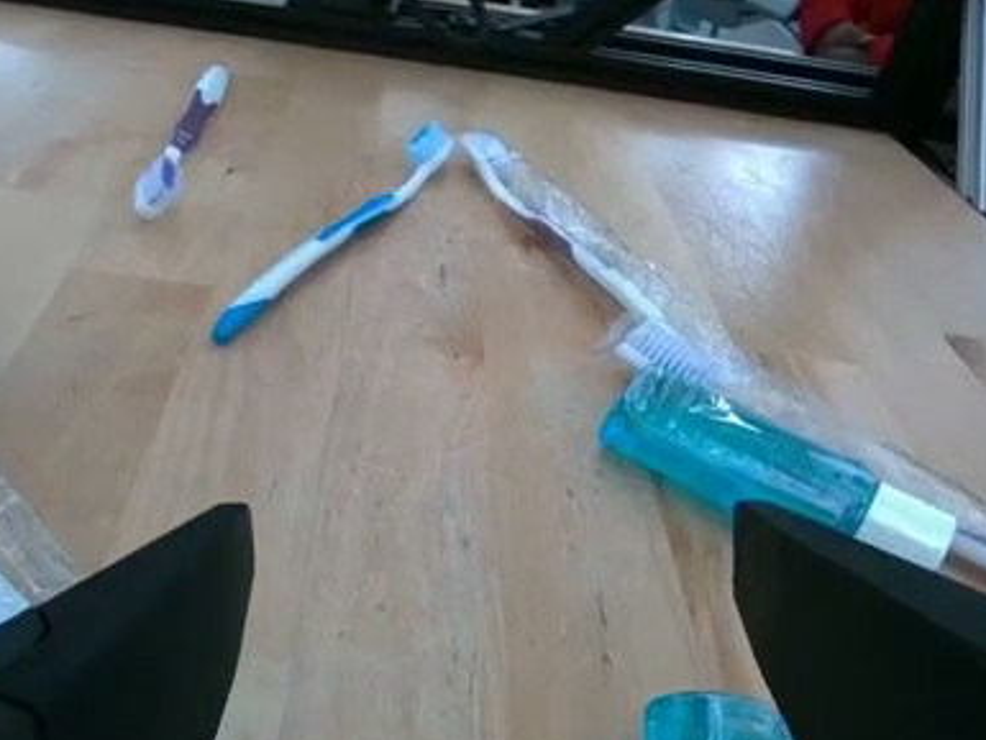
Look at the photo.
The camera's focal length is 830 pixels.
[request] To drag the blue mouthwash bottle at pixel (x=677, y=428) away from the white cap at pixel (x=905, y=528), should I pull it rightward in the picture?
[reply] no
[request] Looking at a see-through print of this image from behind, is the white cap at pixel (x=905, y=528) to the right or left of the blue mouthwash bottle at pixel (x=677, y=428)?
[reply] left
